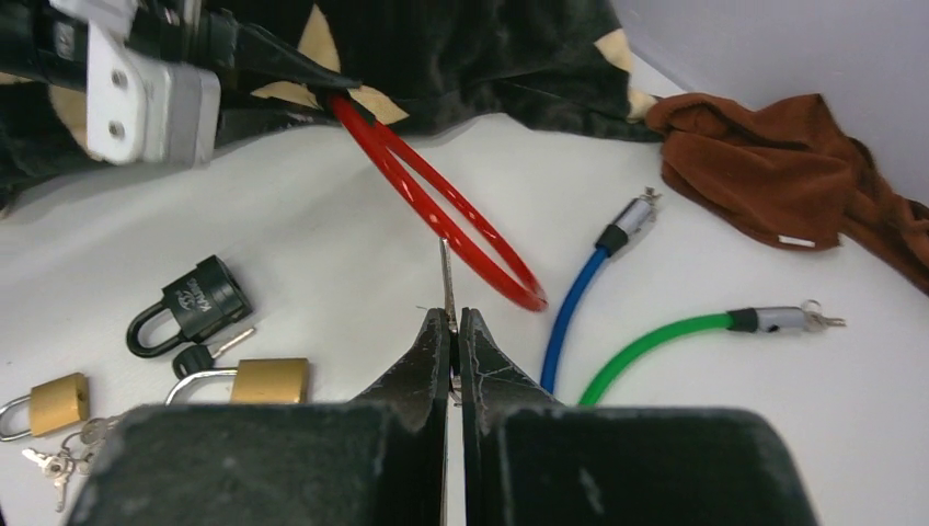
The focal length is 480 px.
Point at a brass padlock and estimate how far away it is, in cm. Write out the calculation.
Pixel: (56, 399)
Edge pixels: (35, 387), (51, 432)
Size in pixels = √((51 − 35)² + (432 − 387)²) = 48 px
Actual size ≈ 3.5 cm
Depth = focal length × actual size ÷ size in pixels = 480 × 3.5 ÷ 48 = 35.0 cm
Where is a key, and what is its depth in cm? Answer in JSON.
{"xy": [195, 361], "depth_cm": 35.8}
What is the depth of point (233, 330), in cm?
37.6
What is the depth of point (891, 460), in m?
0.355
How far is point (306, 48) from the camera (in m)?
0.412
